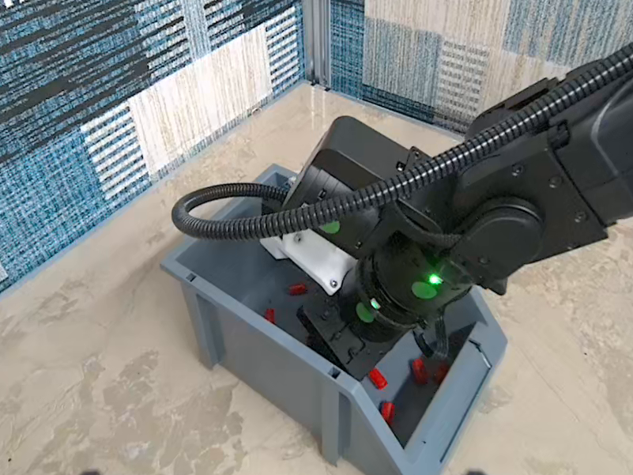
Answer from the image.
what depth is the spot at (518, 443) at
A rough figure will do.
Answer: 45 cm from the camera.
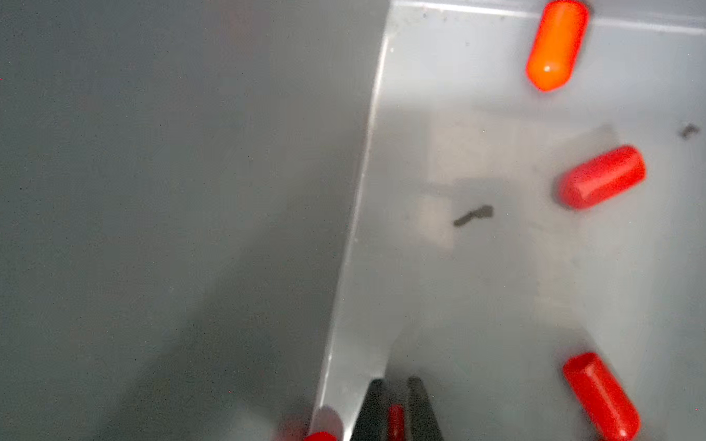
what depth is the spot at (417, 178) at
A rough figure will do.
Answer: 11 cm from the camera.
